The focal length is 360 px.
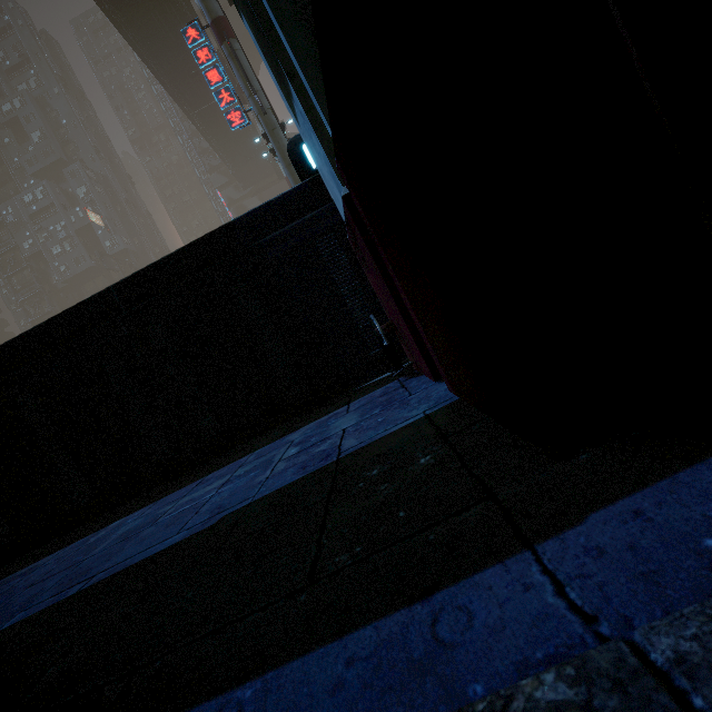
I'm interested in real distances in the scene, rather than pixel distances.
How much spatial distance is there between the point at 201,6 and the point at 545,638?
23.6 m

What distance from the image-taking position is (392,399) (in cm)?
211

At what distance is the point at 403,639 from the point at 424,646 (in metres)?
0.04

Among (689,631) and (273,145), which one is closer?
(689,631)

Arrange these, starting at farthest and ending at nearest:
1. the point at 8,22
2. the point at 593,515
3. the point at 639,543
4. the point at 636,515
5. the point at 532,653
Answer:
1. the point at 8,22
2. the point at 593,515
3. the point at 636,515
4. the point at 639,543
5. the point at 532,653

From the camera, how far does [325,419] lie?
2.57 meters

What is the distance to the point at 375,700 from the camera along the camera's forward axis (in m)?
0.45

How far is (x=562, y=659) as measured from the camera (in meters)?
0.39

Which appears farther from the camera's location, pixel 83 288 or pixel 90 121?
pixel 90 121

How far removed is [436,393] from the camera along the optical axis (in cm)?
175

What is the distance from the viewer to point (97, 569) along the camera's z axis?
1.72 m

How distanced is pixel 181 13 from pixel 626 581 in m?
40.7

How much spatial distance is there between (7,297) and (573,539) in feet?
277

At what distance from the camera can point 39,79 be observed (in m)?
58.0

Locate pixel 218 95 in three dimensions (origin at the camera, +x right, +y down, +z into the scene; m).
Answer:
(-6.45, -12.24, 16.70)

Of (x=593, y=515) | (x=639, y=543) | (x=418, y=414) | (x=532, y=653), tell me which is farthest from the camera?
(x=418, y=414)

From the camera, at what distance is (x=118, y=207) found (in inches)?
2315

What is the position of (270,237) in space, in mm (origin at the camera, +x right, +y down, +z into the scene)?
(-793, -1104, 3316)

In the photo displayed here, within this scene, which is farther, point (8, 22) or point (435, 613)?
point (8, 22)

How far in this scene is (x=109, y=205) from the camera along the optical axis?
5800 centimetres

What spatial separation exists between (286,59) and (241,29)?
258 feet

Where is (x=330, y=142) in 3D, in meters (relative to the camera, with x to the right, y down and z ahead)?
(-0.13, -1.12, 1.88)

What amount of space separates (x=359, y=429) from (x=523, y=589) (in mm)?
1324
